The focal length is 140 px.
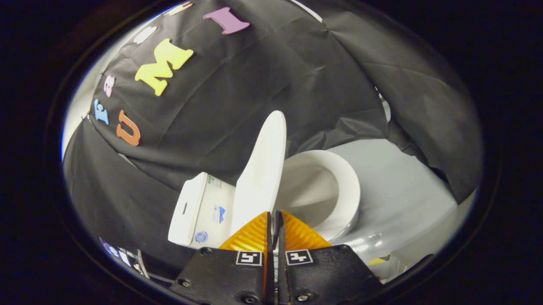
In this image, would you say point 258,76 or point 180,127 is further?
point 180,127

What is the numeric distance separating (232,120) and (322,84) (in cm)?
63.9

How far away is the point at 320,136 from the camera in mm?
1040

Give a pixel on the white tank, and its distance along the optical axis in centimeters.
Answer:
[195,211], 40.3 centimeters

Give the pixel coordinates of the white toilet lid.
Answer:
(259, 172)

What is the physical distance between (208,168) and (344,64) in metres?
1.415

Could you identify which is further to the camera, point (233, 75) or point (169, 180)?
point (169, 180)

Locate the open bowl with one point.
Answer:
[314,194]

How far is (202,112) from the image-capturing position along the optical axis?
2.715 ft

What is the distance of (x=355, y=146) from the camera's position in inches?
33.93

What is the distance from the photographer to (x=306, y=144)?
1.102m

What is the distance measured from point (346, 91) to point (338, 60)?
0.799 ft

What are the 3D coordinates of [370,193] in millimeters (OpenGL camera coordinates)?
(508, -239, -565)

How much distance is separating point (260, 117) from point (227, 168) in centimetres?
63.7

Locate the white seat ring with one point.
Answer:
(347, 184)

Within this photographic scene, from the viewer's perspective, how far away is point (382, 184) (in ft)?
1.804

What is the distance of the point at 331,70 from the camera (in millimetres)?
620

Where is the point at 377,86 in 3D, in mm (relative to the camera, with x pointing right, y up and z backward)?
(616, 453, -556)

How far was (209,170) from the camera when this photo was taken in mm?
1263

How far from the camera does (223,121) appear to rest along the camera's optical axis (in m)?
0.907

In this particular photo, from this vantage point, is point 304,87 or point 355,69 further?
point 304,87
